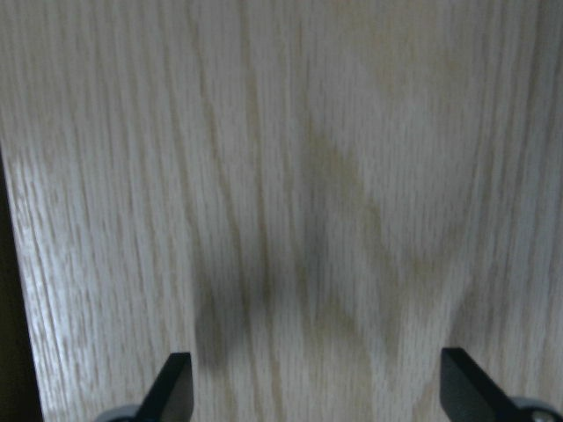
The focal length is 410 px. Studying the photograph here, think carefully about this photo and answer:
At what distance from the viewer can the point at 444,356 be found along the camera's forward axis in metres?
0.140
